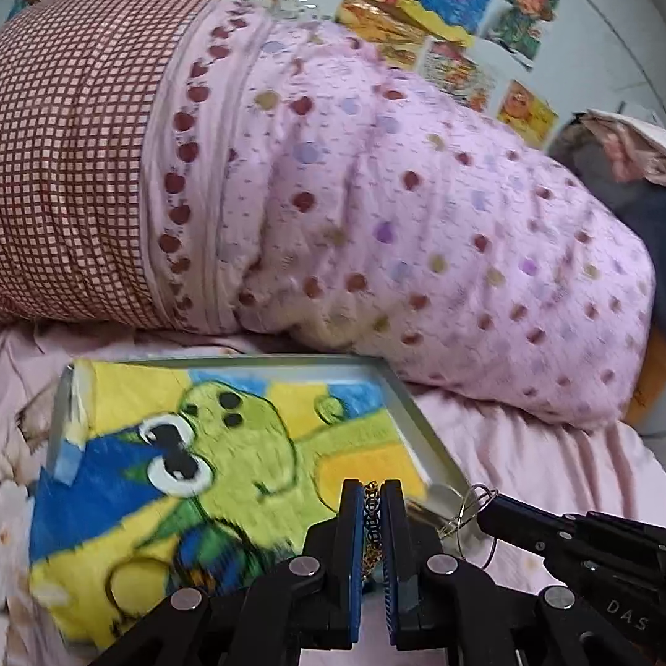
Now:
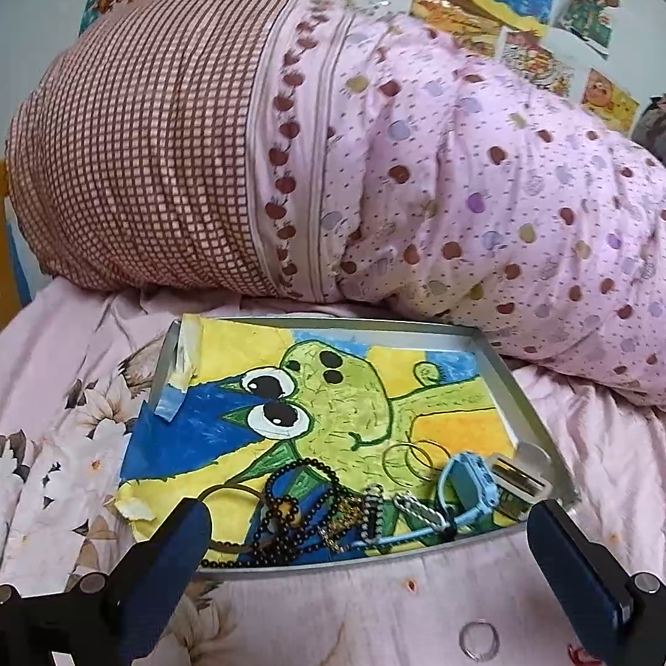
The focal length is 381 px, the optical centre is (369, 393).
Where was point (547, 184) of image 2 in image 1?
[462, 211]
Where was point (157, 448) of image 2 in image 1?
[61, 517]
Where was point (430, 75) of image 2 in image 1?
[347, 90]
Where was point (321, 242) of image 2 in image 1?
[218, 274]
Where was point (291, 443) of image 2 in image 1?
[195, 499]
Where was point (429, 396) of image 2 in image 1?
[333, 434]
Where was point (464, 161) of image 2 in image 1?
[374, 186]
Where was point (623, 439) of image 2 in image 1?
[534, 459]
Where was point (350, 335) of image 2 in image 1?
[248, 372]
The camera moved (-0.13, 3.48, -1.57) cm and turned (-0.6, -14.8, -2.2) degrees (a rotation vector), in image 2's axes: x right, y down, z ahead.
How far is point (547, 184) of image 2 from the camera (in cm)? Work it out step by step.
Match in image 1: (462, 211)
Lens distortion: too large to triangulate
Depth ≈ 30.2 cm
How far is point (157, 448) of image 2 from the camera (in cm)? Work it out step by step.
Match in image 1: (61, 517)
Lens distortion: too large to triangulate
Depth ≈ 25.6 cm
